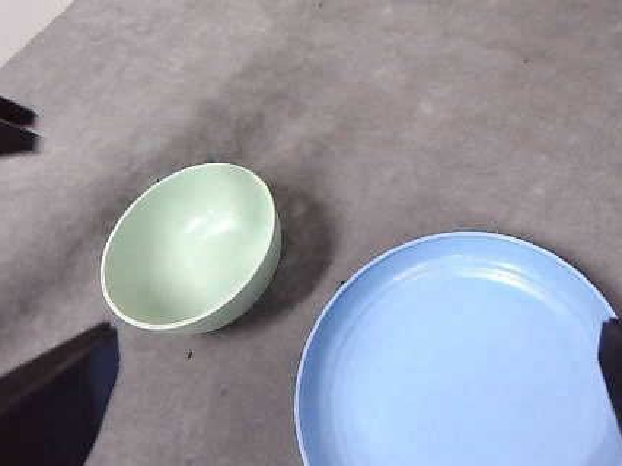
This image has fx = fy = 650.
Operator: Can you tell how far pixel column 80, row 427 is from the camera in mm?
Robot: approx. 114 mm
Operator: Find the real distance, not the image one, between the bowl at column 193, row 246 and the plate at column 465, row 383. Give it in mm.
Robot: approx. 248 mm
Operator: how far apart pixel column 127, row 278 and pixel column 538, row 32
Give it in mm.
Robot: approx. 393 mm
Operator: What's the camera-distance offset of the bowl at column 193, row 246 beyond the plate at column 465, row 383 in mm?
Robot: approx. 136 mm
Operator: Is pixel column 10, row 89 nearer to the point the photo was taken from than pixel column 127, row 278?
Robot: no
